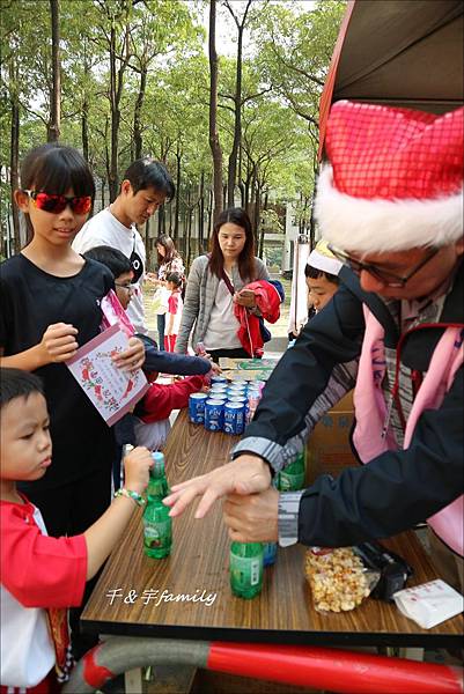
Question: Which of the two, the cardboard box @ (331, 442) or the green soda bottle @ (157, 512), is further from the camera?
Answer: the cardboard box

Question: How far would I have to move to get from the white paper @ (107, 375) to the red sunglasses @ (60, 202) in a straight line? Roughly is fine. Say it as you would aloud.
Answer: forty centimetres

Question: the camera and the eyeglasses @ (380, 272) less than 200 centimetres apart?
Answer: yes

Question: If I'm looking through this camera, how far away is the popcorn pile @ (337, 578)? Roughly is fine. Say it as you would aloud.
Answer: one hundred twenty-nine centimetres

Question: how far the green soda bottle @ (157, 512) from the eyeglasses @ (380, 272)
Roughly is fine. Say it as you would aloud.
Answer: sixty centimetres

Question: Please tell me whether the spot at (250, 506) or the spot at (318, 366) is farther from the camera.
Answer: the spot at (318, 366)

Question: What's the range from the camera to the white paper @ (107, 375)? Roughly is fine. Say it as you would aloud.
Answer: one hundred seventy centimetres

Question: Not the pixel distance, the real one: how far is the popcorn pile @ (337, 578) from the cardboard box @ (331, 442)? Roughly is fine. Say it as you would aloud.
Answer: fifty-two centimetres

